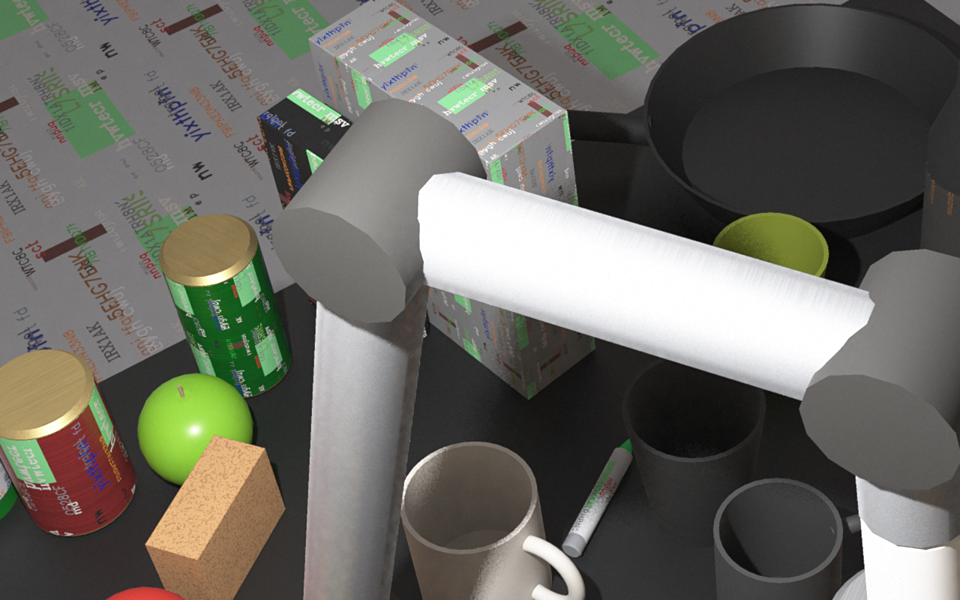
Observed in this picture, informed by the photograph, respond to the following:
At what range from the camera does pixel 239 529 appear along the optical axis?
1139 mm

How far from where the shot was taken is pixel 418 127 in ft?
2.249

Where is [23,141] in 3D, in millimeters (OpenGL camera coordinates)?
(-704, 245, -2816)

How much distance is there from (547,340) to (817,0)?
1736 millimetres

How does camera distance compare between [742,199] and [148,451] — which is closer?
[148,451]

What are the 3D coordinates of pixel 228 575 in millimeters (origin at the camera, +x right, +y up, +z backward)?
(-157, -172, -1138)

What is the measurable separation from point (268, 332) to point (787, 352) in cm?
64.3

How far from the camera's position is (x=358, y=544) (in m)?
0.865

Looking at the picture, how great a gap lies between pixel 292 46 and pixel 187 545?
1.876m

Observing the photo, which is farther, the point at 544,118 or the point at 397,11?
the point at 397,11

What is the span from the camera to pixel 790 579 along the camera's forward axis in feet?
3.261

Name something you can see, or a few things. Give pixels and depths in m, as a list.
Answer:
- pan (794, 115): 1.385 m
- box (217, 522): 1.112 m

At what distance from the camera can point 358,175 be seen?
669 mm

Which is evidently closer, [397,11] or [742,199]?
[397,11]

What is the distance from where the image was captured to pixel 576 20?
2.848 meters

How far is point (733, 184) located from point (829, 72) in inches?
5.63

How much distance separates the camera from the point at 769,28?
1.415m

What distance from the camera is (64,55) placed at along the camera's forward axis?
2.952 meters
